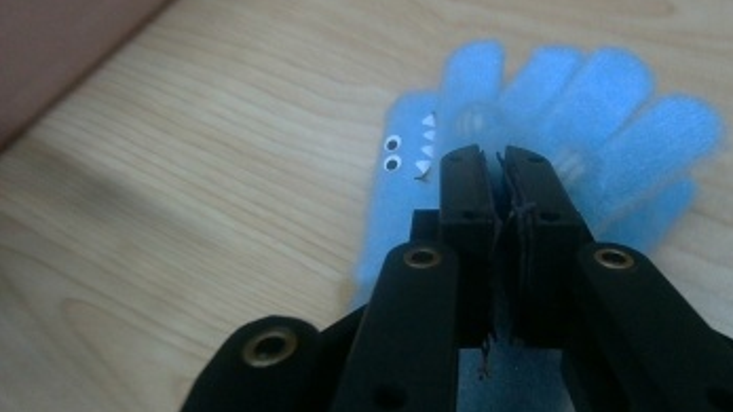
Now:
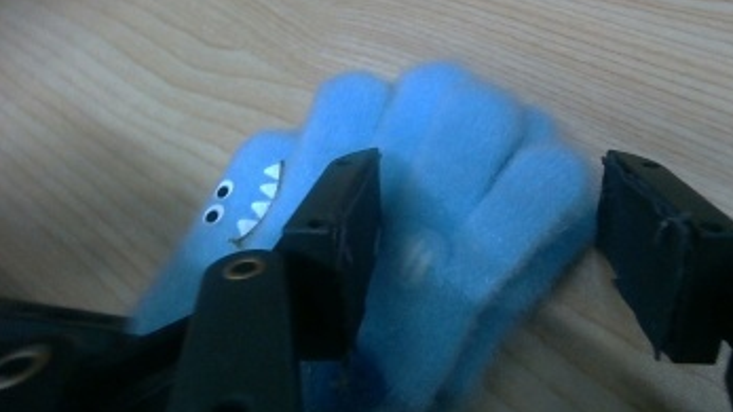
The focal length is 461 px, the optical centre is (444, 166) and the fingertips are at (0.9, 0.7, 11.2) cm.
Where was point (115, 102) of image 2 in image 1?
[271, 131]
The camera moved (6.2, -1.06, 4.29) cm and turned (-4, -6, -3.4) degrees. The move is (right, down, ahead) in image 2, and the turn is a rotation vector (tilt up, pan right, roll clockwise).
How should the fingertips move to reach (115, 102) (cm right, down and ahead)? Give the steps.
Same point in image 1: (271, 131)
Lens distortion: small
Corrected for the turn = (271, 131) rotated by (4, 6, 3.4) degrees = (326, 91)
Disparity in x = 326 - 115 = 211 px
Pixels from centre = 326 - 444 = -118 px
Depth = (focal length · move right - pixels from centre · move ahead) / disparity = (461 · 6.2 - (-118) · 4.29) / 211 = (2858.2 - (-506.22)) / 211 = 3364.42 / 211 = 15.9 cm
Right of the camera ≈ -11.5 cm
Down from the camera ≈ -2.2 cm
From the fingertips = (right, down, depth) - fingertips = (-11.5, -2.2, 15.9) - (0.9, 0.7, 11.2) = (-12.4, -2.9, 4.7) cm
Would the fingertips close on that exact spot? no
